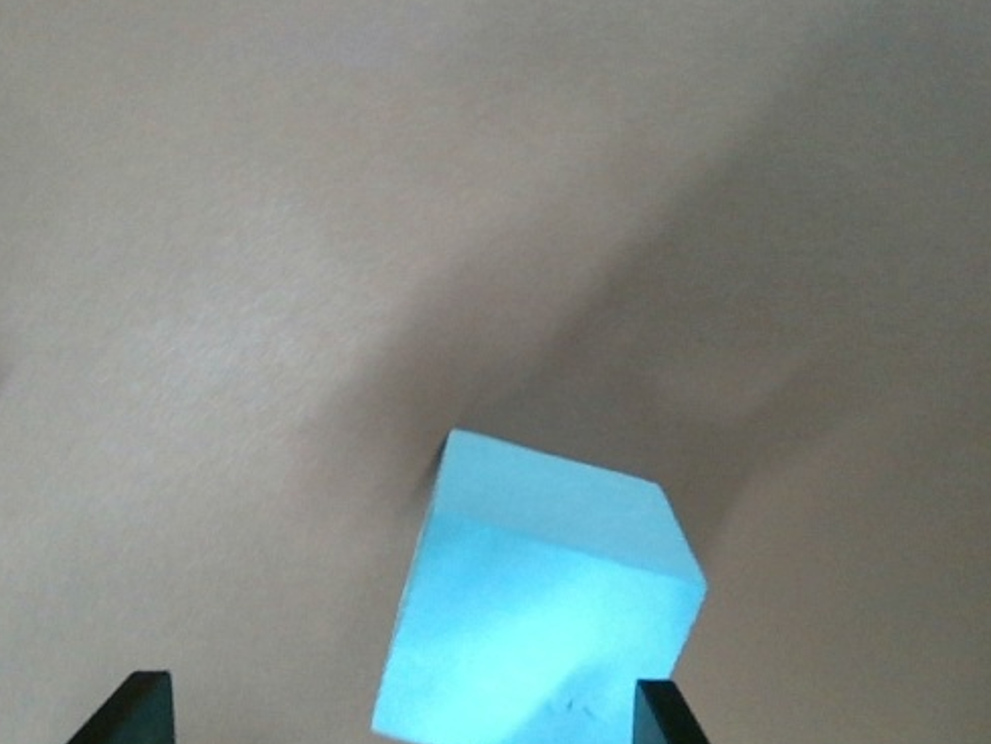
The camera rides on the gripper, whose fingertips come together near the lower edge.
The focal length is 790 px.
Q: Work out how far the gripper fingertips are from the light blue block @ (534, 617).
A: 1.4 inches.
